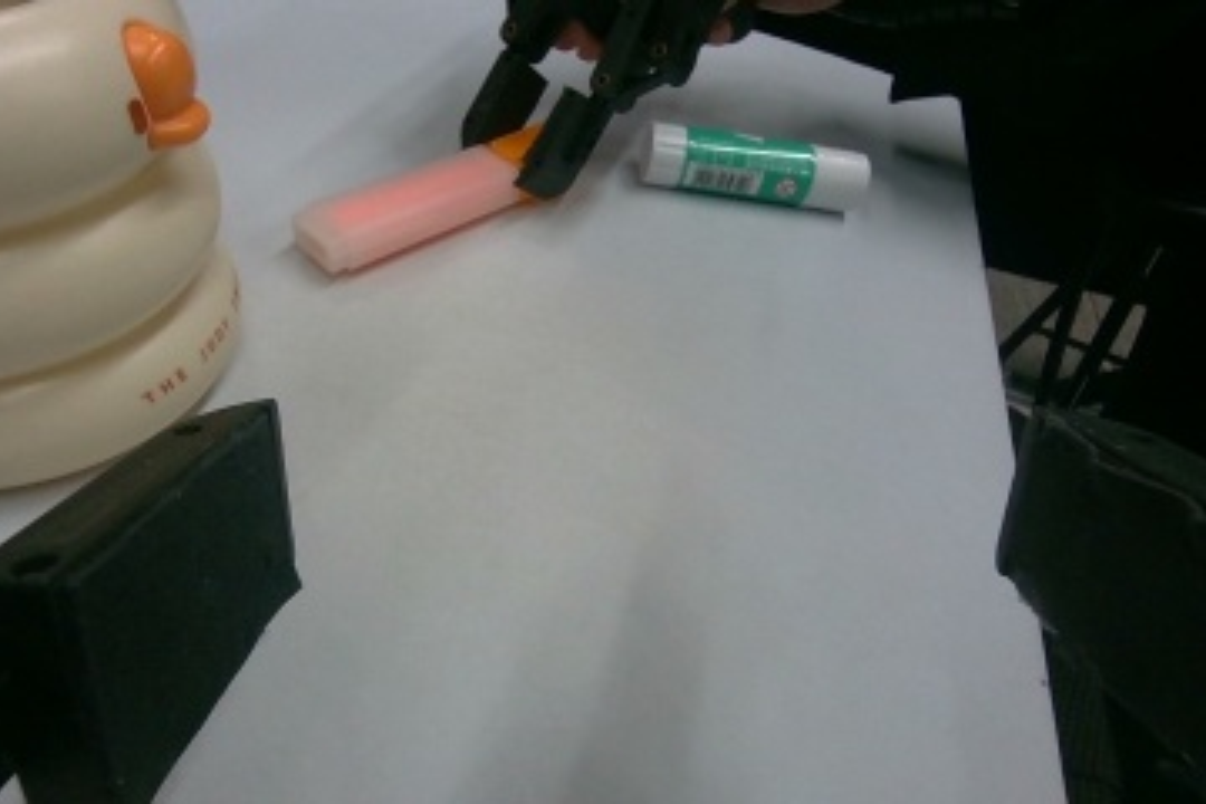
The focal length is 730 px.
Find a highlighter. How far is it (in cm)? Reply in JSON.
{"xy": [370, 222], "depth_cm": 23.5}
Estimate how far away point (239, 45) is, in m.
0.336
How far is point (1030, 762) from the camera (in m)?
0.166
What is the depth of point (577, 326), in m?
0.242
